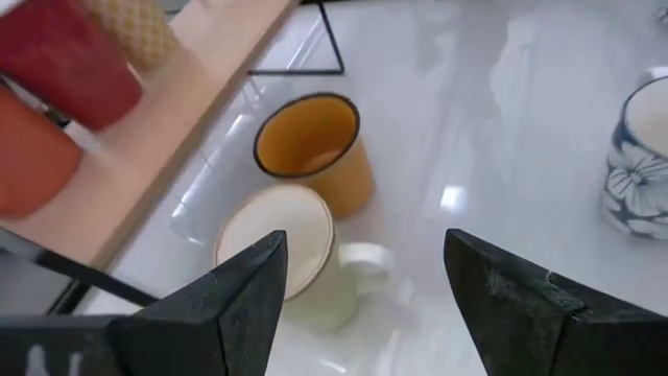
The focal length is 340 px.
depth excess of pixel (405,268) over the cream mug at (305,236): 3.4 in
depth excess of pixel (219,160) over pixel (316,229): 10.5 in
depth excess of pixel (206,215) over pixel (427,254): 4.7 in
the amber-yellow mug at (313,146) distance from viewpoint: 16.1 in
